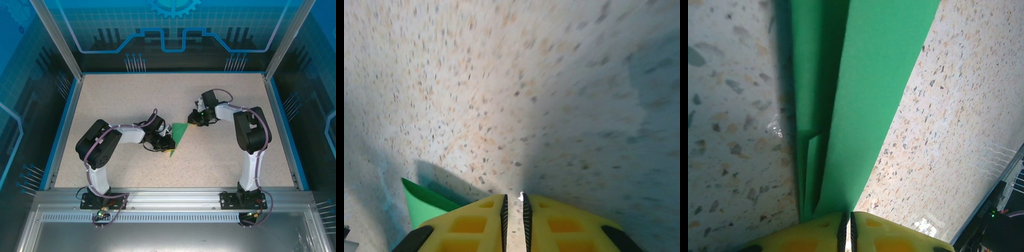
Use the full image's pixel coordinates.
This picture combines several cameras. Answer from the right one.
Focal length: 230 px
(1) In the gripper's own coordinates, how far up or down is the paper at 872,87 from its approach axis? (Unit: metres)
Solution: up 0.056
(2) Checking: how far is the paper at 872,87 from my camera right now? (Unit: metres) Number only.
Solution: 0.067
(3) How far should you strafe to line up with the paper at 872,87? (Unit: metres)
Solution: right 0.007
